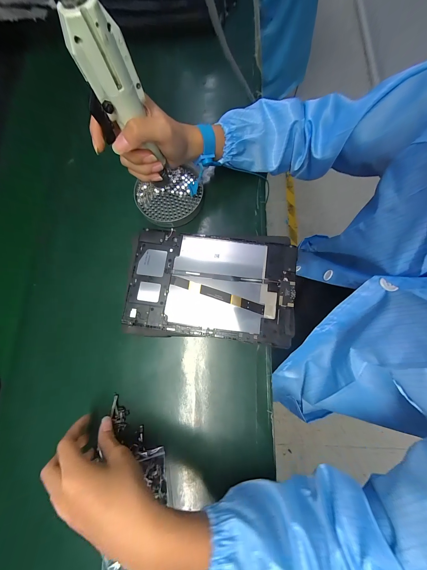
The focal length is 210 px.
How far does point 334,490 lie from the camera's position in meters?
0.237

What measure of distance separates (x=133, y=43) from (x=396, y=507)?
884 millimetres

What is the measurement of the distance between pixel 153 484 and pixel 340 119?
0.551m

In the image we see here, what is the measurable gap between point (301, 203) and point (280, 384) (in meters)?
0.917

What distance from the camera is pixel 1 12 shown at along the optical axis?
0.485 meters

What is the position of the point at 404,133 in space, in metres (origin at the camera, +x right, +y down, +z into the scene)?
(0.217, -0.172, 0.240)

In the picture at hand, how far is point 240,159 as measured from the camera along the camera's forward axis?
331 mm

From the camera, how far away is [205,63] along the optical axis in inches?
22.21

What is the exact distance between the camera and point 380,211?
26.0 cm

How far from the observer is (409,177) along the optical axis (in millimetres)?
234

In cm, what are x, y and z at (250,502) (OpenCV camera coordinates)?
(3.9, 23.0, 22.3)

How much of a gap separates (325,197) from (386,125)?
0.798m

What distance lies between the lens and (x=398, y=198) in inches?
9.59

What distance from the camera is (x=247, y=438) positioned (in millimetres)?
289

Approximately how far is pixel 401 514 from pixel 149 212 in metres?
0.450

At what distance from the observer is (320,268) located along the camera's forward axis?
396 mm

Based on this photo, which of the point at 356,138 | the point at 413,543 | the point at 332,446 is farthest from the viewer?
the point at 332,446

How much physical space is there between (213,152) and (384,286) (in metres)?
0.287

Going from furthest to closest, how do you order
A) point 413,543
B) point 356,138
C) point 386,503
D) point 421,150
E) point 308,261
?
point 308,261 → point 356,138 → point 421,150 → point 386,503 → point 413,543

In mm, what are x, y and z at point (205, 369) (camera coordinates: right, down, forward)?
(-11, 123, 309)

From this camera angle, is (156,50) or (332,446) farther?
(332,446)

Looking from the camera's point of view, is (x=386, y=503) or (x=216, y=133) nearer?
(x=386, y=503)

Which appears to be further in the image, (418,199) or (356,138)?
(356,138)
